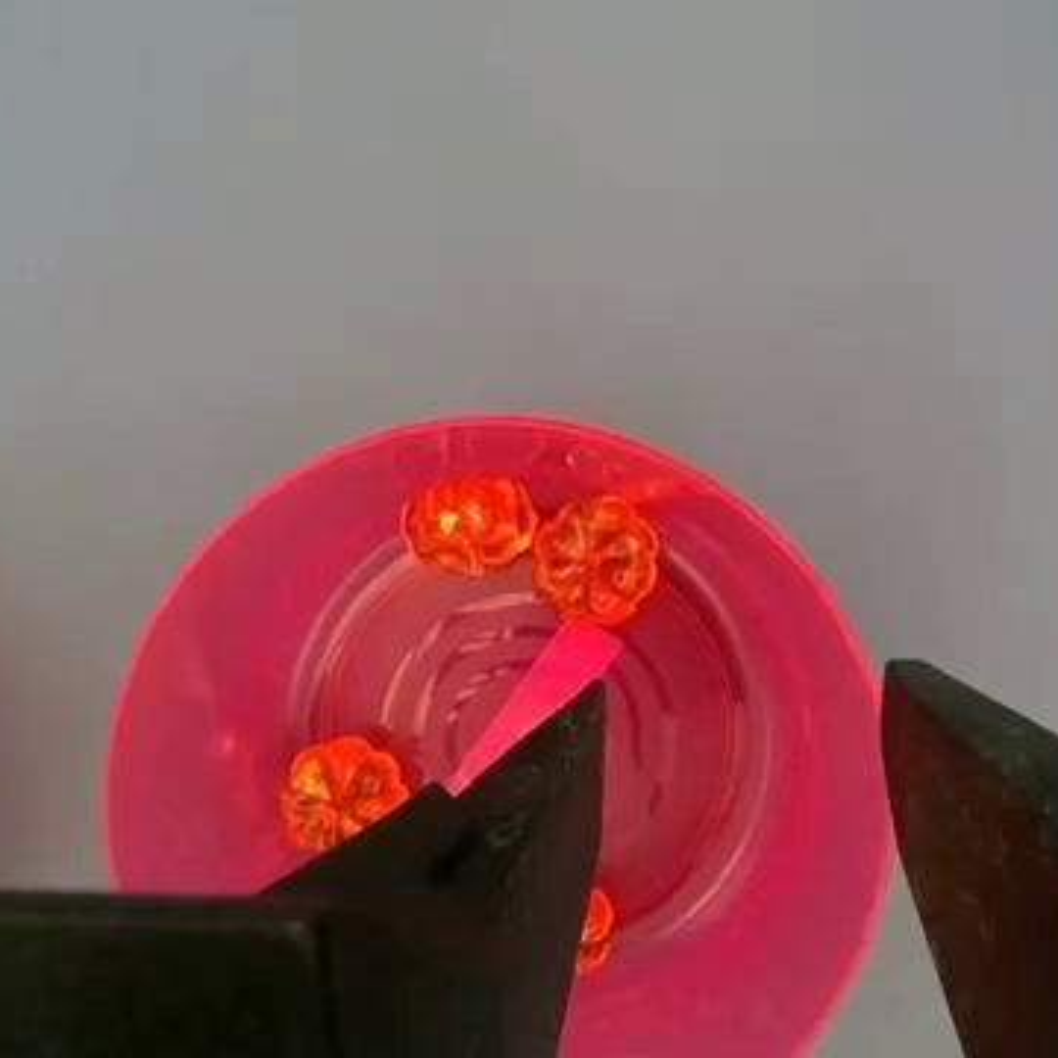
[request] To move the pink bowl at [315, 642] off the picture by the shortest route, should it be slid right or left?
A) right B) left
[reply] B
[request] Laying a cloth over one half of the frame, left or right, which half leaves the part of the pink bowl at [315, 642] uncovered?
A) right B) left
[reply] A
